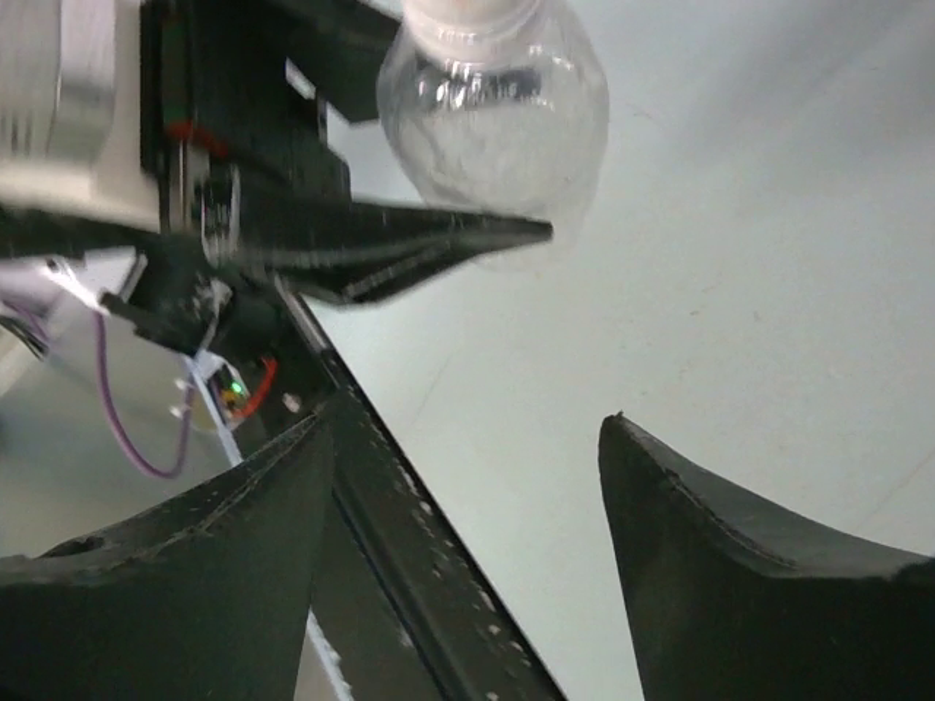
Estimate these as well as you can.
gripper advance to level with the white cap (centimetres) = 4.9
